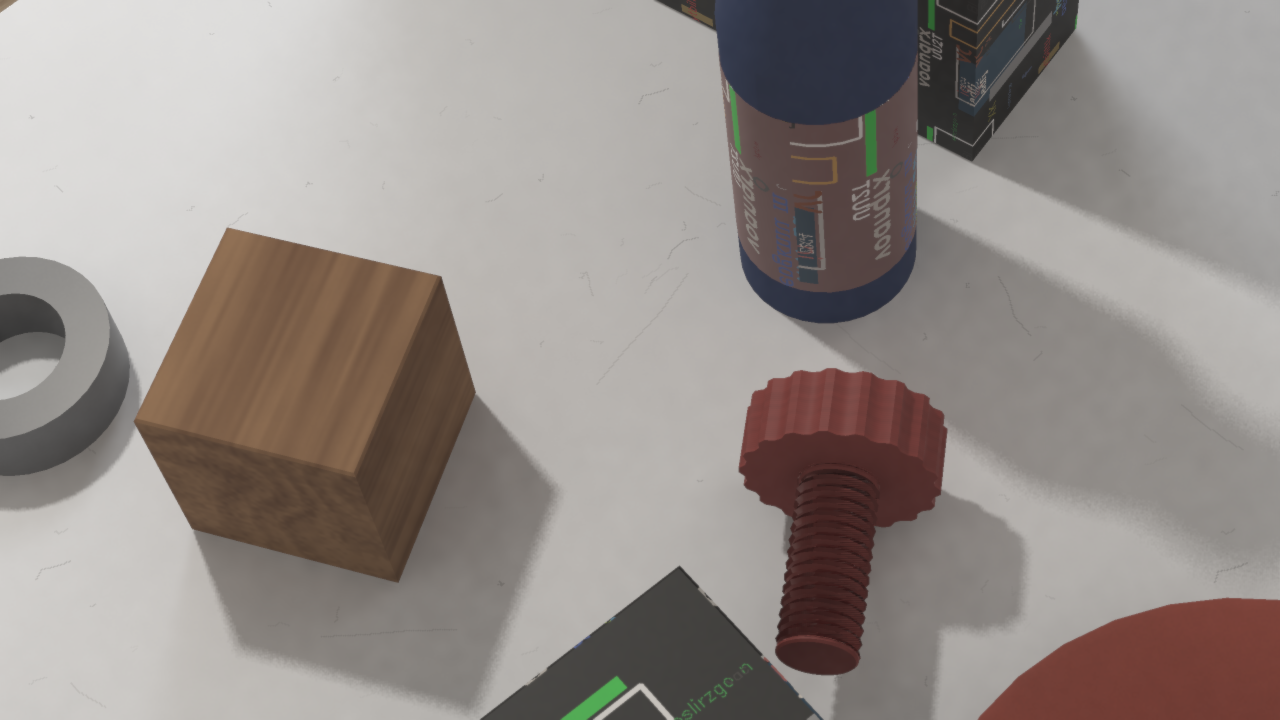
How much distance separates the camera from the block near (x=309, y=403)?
56.7 cm
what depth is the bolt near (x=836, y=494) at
57.0 cm
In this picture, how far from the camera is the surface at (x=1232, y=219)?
63.6 cm
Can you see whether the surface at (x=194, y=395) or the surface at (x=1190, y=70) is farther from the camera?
the surface at (x=1190, y=70)
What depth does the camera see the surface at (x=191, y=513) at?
60.8 cm
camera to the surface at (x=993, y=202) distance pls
64.6 cm
